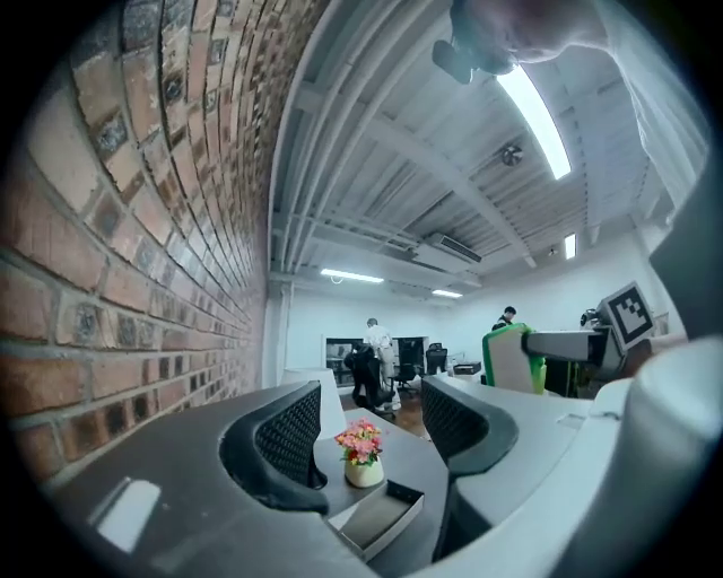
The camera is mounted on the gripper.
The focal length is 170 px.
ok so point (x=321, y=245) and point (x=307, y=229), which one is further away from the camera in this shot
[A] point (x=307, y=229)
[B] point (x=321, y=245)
[B]

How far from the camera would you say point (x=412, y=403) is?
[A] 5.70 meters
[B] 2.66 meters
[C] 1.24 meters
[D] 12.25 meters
[B]

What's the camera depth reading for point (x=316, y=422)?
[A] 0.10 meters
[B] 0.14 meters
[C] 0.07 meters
[A]

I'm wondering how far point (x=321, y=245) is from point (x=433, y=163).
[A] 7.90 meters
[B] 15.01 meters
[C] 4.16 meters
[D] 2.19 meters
[D]

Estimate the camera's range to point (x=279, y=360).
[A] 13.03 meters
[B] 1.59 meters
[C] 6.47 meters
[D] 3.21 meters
[D]

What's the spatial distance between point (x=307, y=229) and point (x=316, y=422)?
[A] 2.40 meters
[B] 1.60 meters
[A]

